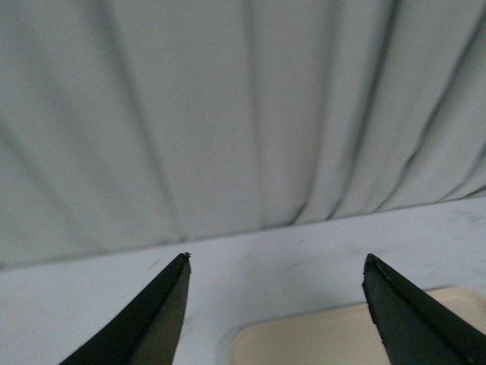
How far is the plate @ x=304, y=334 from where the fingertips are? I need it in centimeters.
~29.2 cm
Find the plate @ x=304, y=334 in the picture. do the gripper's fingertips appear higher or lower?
higher
